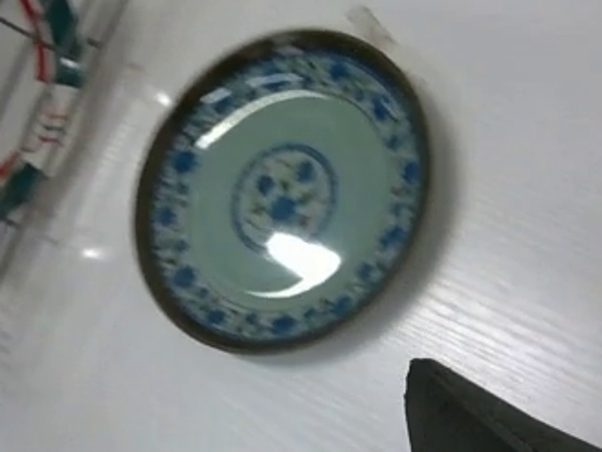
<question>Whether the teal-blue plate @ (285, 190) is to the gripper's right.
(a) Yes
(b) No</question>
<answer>a</answer>
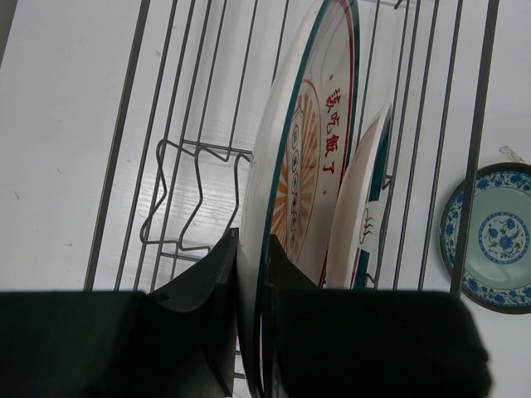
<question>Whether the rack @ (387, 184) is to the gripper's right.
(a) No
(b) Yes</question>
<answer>b</answer>
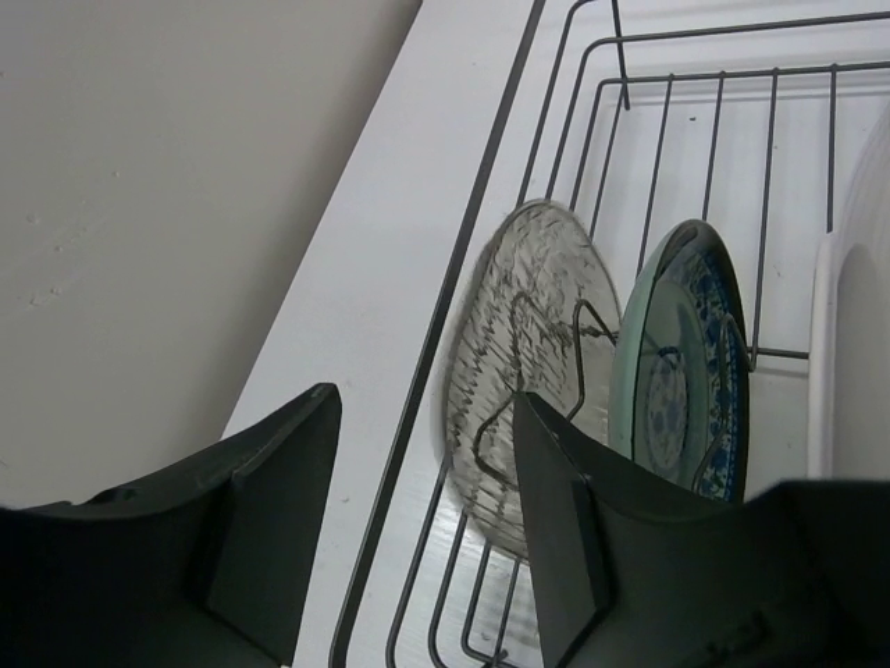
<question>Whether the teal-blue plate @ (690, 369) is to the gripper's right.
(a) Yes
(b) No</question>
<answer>a</answer>
